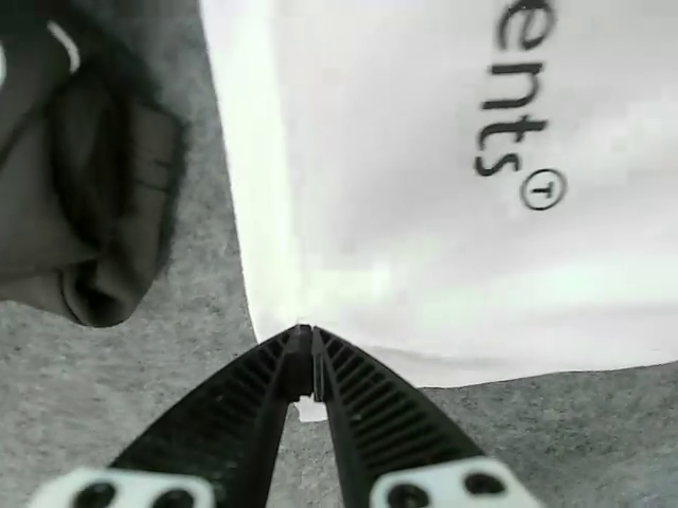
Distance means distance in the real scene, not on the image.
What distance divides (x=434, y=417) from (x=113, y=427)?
0.476 feet

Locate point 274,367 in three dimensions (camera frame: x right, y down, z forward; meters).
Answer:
(-0.012, 0.027, 0.112)

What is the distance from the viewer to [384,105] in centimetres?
12.2

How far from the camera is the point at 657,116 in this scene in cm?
12.2

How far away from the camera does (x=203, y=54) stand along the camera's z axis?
0.12 m

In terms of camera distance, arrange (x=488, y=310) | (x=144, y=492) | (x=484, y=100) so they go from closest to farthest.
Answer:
(x=144, y=492)
(x=484, y=100)
(x=488, y=310)

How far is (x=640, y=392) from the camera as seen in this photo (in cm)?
18.6

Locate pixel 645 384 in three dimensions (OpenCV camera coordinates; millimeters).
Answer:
(122, 52, 184)

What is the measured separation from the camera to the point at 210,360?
0.17m

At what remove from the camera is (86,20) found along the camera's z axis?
0.11 meters

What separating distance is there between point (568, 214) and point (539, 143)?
0.87 inches

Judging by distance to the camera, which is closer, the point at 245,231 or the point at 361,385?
the point at 361,385

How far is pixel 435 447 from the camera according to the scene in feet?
0.28

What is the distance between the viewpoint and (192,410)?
9.4cm

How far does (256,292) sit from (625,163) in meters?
0.11

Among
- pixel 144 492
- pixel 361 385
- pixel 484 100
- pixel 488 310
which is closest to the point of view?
pixel 144 492

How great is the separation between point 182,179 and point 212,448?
2.93 inches

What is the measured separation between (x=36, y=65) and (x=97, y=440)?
15.5 cm

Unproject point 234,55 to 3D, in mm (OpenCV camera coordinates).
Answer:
(-22, -46, 115)

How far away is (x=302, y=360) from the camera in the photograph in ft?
0.39

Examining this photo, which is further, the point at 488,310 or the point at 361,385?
the point at 488,310

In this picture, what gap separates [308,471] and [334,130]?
145 mm

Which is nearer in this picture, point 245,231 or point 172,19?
point 172,19
